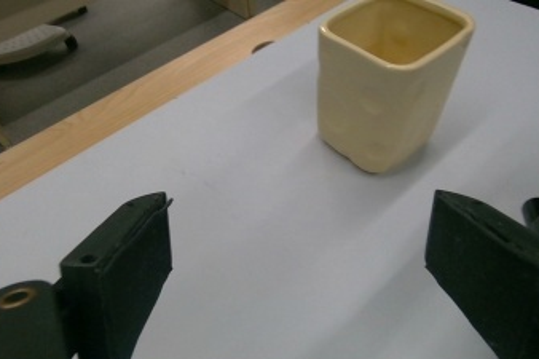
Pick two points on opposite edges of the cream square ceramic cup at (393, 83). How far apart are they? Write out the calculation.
True size: about 10.0 cm
Opposite edges: (320, 54), (444, 103)
Apparent size = sqrt((444 - 320)^2 + (103 - 54)^2) = 133 px
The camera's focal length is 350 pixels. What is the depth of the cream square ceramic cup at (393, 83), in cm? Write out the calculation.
Distance from the camera = focal length * true size / apparent size = 350 * 10.0 / 133 = 26.3 cm
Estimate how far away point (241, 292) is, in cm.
24.5
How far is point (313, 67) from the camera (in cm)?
38.0
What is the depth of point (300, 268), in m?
0.25
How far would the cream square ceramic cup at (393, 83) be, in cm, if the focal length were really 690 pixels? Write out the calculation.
Distance from the camera = focal length * true size / apparent size = 690 * 10.0 / 133 = 51.9 cm
